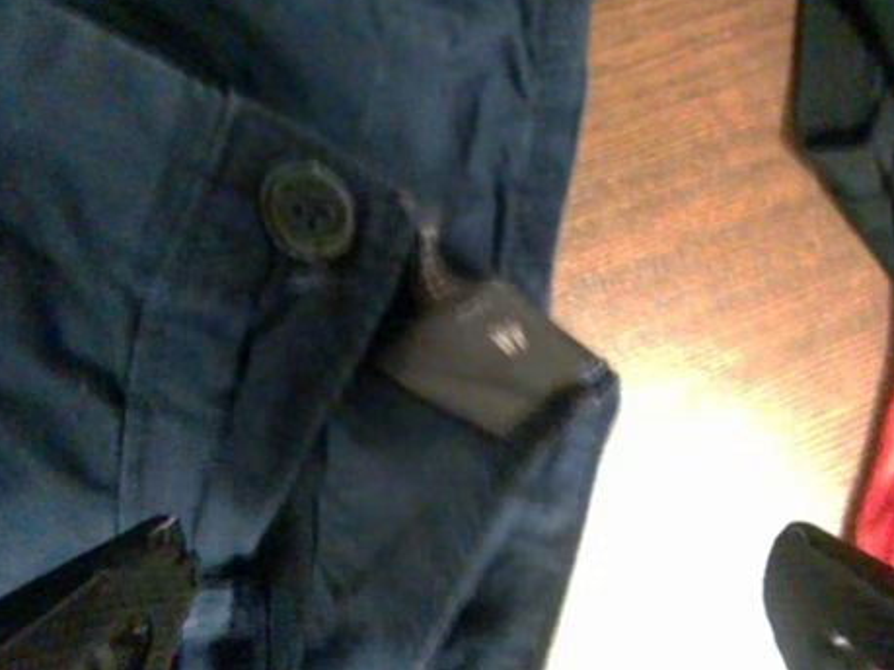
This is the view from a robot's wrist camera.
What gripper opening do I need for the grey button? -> ~0.023 meters
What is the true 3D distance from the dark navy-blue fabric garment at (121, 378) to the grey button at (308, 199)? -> ~0.065 meters
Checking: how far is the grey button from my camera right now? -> ~0.163 meters
